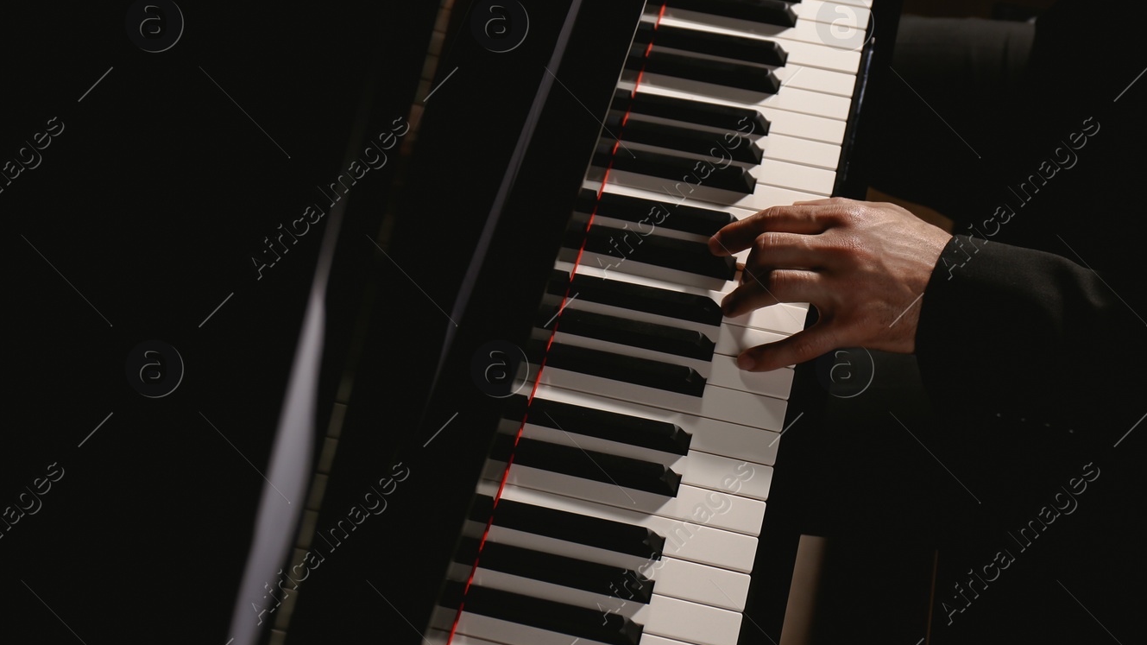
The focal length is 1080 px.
the white piano key seen at x=658, y=572 estimated length - 13.9 cm
the black piano key seen at x=559, y=571 estimated length - 9.7 cm
the black piano key seen at x=559, y=571 distance from lens - 53.1 cm
depth to the white piano key seen at x=658, y=572 - 53.8 cm
